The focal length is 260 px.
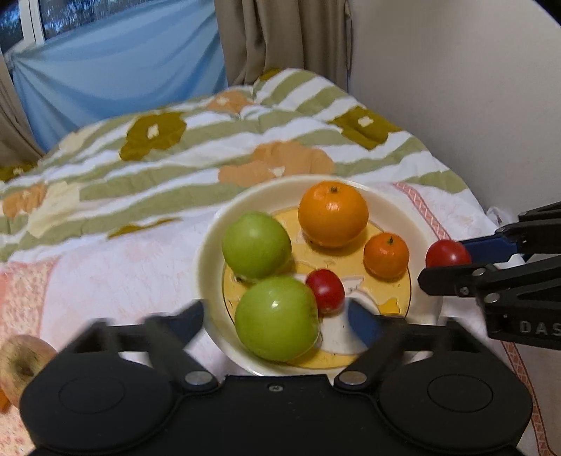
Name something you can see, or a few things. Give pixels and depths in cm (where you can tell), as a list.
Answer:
- pale apple-like fruit [21, 368]
- cream plate [210, 246]: 21.5 cm
- small red tomato [325, 290]: 18.2 cm
- pink towel [105, 274]: 23.3 cm

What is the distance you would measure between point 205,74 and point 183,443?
146.2cm

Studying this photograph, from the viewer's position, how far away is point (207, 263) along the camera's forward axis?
20.5 cm

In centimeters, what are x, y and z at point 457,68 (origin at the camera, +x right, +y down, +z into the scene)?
(58.8, -57.1, 54.9)

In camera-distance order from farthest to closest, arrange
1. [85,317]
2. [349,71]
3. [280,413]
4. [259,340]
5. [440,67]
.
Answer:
[349,71], [440,67], [85,317], [259,340], [280,413]

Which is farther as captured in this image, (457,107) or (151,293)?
(457,107)

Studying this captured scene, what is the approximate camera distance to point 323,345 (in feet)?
0.588

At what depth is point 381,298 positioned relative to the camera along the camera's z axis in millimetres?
199

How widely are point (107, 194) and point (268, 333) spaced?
675 millimetres

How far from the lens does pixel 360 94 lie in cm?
113.3

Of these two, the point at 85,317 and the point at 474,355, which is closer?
the point at 474,355

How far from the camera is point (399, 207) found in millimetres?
227

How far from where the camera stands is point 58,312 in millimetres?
202

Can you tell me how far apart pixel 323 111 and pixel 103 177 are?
767 mm

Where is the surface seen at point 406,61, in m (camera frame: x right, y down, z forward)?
(0.510, -0.717, 0.745)

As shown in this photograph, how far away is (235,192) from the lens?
0.570 m

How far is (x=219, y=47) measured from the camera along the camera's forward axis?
3.389 ft

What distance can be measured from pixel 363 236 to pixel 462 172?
31.32 inches
